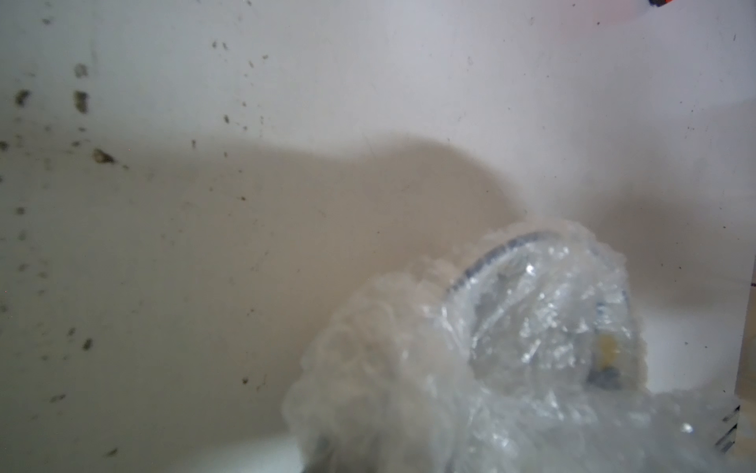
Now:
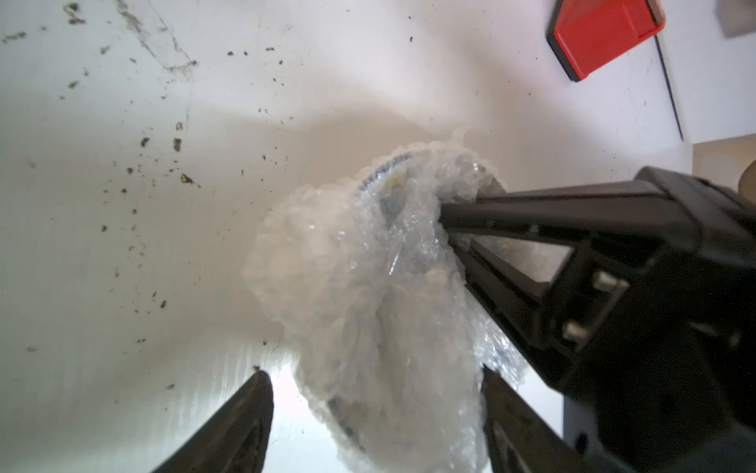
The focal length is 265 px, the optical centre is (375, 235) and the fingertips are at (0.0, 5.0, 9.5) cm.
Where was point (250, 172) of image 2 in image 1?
[206, 143]
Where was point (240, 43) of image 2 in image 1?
out of view
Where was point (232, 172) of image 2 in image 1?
[177, 143]
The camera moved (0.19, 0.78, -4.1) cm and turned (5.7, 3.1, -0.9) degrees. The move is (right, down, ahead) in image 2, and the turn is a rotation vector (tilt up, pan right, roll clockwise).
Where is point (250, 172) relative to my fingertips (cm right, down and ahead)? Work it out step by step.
In image 1: (206, 143)
Lens distortion: small
Corrected for the turn = (206, 143) rotated by (-5.7, -3.1, 0.9) degrees = (192, 166)
Parallax in x = 192 - 250 = -58 px
Pixels from centre = 192 - 375 = -183 px
Depth = (focal length · move right - pixels from centre · move ahead) / parallax = (265 · 0.19 - (-183) · (-4.1)) / (-58) = (50.35 - 750.3) / (-58) = -699.95 / (-58) = 12.1 cm
Right of the camera ≈ -5.7 cm
Down from the camera ≈ -2.7 cm
Offset = (right, down, depth) - fingertips = (-5.7, -2.7, 12.1) - (0.0, 5.0, 9.5) = (-5.7, -7.7, 2.6) cm
Would the fingertips close on that exact spot? no
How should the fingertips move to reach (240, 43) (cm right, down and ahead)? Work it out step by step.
In image 1: out of view, so can't triangulate
Depth by eye ≈ 11.8 cm
Right of the camera ≈ -6.1 cm
Down from the camera ≈ -8.0 cm
Offset = (right, down, depth) - fingertips = (-6.1, -8.0, 11.8) - (0.0, 5.0, 9.5) = (-6.1, -13.0, 2.3) cm
Would the fingertips close on that exact spot? no
